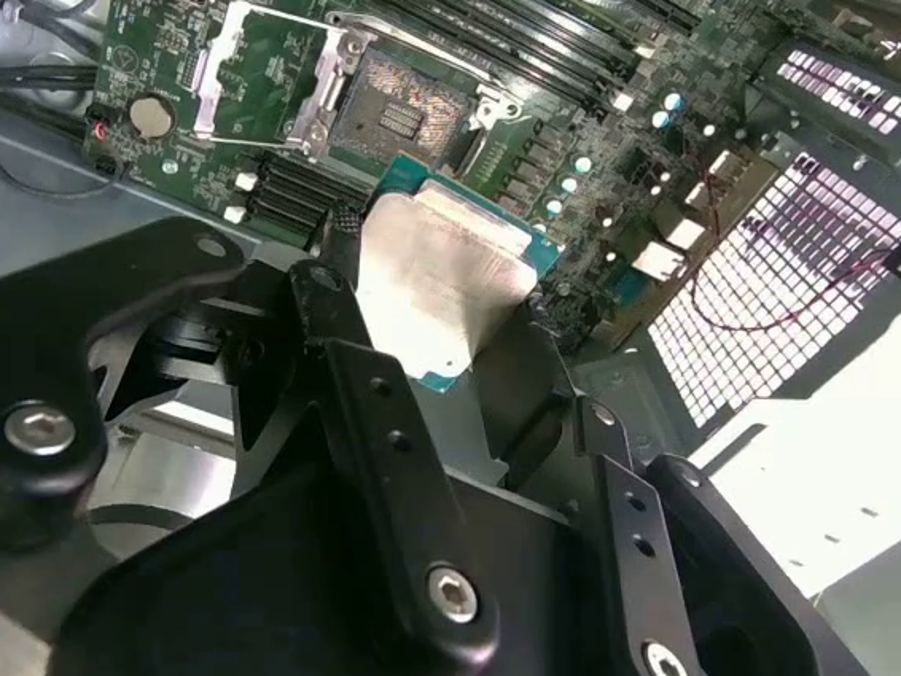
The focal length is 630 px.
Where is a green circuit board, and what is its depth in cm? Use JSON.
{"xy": [612, 54], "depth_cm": 29.0}
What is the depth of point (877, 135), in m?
0.227
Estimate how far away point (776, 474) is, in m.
0.456
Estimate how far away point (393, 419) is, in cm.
8.2
